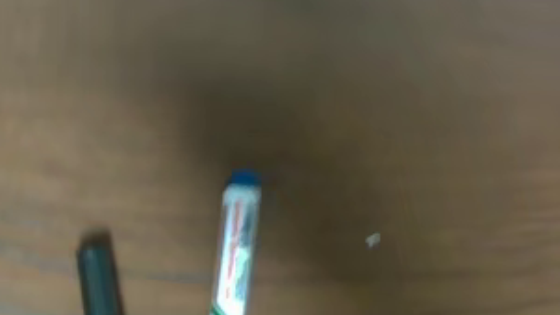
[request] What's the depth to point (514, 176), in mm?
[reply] 333mm.
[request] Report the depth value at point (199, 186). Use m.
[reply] 0.278m.
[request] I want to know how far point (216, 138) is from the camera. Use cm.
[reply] 28.6cm.
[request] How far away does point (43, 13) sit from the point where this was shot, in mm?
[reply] 273mm.
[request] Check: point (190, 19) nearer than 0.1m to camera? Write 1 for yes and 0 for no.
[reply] 0
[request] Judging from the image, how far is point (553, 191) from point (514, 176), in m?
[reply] 0.022m.
